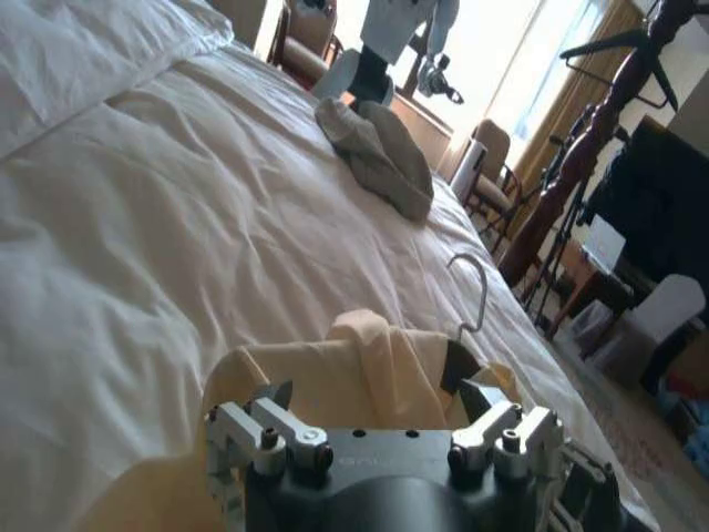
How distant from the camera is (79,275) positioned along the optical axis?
35.4 centimetres

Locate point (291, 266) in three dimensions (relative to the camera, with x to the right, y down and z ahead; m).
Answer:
(-0.106, -0.002, 0.559)

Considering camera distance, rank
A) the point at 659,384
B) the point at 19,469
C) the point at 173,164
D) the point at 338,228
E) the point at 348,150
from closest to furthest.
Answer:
the point at 19,469, the point at 173,164, the point at 338,228, the point at 348,150, the point at 659,384

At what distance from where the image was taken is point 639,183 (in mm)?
3405

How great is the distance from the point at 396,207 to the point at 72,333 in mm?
817

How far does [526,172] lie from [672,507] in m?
3.151

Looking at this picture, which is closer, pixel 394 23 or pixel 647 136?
pixel 394 23

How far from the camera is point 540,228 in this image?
1356 mm

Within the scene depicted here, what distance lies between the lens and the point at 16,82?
42.3 centimetres

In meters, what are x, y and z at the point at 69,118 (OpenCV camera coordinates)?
(-0.393, -0.152, 0.481)

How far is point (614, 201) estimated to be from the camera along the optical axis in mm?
3465

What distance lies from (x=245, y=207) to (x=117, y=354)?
0.992 ft

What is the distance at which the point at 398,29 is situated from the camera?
154.5 cm

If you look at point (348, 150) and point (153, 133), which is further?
point (348, 150)

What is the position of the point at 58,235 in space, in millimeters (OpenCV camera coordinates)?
(-317, -26, 373)

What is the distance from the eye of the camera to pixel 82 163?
17.35 inches

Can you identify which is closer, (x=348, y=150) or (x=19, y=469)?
(x=19, y=469)

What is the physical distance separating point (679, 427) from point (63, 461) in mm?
4650

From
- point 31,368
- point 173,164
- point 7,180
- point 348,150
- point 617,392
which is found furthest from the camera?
point 617,392

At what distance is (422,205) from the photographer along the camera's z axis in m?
1.052

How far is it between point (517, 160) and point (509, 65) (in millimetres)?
909

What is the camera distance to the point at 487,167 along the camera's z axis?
169.49 inches

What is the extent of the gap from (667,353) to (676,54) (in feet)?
7.825
